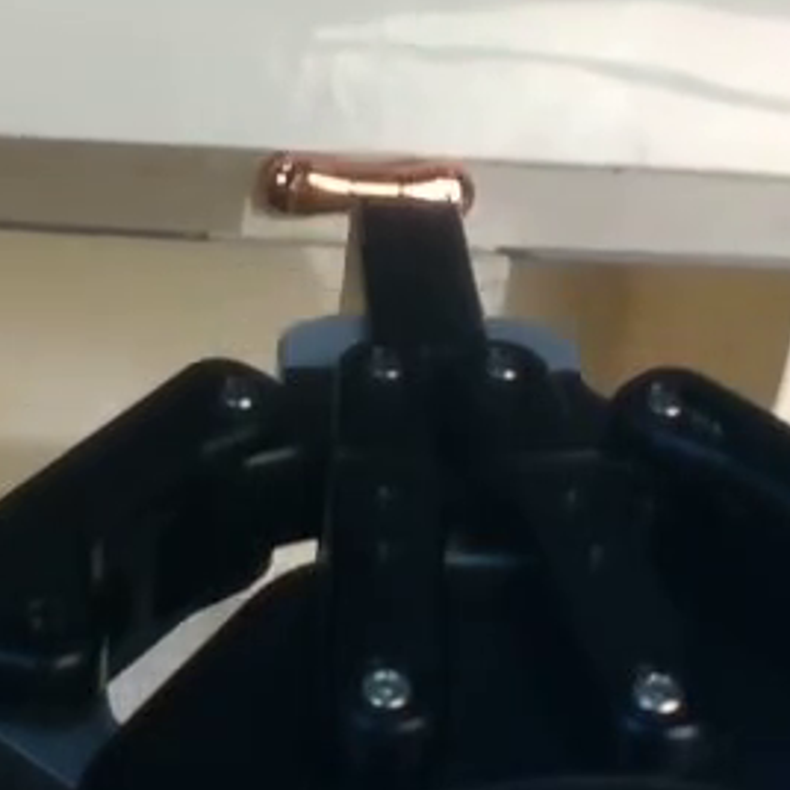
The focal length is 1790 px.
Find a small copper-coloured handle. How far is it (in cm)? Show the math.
Position in the image: (299, 187)
Endpoints: (260, 184), (470, 184)
Span in pixels = 470 - 260 = 210 px
Actual span: about 4.3 cm
Depth = focal length * actual span / span in pixels = 1790 * 4.3 / 210 = 36.7 cm
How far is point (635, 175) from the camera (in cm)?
37.4
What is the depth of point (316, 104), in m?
0.361
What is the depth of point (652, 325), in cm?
62.3
